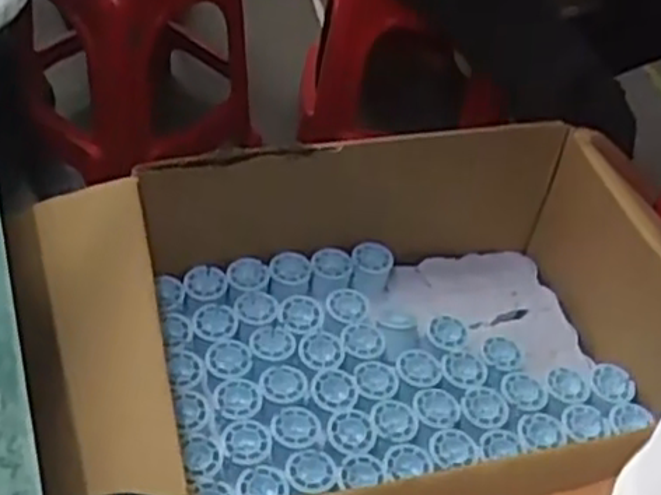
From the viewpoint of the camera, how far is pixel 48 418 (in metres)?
0.882

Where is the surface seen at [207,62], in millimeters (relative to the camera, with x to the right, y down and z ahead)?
(-266, -403, 1945)

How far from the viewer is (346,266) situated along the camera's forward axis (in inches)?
48.85

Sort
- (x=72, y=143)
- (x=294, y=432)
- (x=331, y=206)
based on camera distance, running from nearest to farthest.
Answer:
(x=294, y=432), (x=331, y=206), (x=72, y=143)

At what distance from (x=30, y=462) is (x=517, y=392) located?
76.1 cm

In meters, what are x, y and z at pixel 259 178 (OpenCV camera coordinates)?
(-0.086, -0.085, 1.100)

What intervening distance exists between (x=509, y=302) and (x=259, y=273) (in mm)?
350

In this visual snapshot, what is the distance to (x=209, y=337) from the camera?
3.689 ft

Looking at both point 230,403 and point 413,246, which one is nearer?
point 230,403

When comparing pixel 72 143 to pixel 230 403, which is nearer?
pixel 230 403

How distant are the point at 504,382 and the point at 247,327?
324 millimetres

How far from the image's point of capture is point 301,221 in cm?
119.3

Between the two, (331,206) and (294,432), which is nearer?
(294,432)

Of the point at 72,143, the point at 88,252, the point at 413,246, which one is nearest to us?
the point at 88,252

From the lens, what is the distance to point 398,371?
1129 mm

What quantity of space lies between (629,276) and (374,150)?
553 mm

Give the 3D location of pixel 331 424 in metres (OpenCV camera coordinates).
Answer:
(0.000, 0.204, 1.058)

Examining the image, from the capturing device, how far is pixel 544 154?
3.883 ft

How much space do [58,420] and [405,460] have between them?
1.271 feet

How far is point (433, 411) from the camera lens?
3.570ft

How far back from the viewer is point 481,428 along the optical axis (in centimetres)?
107.6

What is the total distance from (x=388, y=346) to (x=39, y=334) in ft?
1.450

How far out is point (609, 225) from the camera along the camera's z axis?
1.349m
